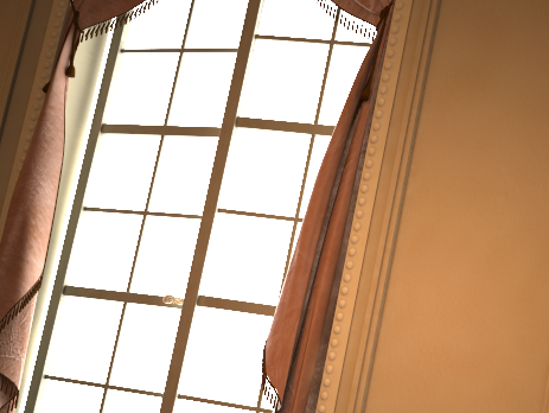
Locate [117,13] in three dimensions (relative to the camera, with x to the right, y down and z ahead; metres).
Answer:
(-0.54, -0.67, 3.93)

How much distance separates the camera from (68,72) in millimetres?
3897

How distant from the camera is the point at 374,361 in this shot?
2907 mm

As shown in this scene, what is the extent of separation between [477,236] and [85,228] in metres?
1.73

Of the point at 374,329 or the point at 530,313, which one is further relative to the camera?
the point at 374,329

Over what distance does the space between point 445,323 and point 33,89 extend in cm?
188

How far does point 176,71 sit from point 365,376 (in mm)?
1584

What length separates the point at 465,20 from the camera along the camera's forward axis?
307cm

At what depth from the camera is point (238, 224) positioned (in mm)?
3547

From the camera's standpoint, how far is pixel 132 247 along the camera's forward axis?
3863mm

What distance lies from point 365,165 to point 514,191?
22.1 inches

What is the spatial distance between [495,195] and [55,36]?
6.16 feet

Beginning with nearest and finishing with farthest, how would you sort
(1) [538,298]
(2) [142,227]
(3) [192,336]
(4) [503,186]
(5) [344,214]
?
(1) [538,298] < (4) [503,186] < (5) [344,214] < (3) [192,336] < (2) [142,227]

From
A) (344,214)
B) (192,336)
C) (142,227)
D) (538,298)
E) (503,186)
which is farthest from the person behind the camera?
(142,227)

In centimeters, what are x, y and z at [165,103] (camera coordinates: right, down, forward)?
(-39, -37, 399)

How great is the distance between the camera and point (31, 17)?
4021mm

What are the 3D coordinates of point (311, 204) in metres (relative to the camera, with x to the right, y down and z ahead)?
(0.11, 0.00, 3.14)

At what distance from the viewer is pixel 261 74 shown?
12.1ft

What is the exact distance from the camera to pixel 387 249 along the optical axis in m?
2.98

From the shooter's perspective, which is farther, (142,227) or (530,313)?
(142,227)

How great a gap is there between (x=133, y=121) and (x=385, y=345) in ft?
5.14

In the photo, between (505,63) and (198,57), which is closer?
(505,63)

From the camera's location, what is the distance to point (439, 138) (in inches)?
118
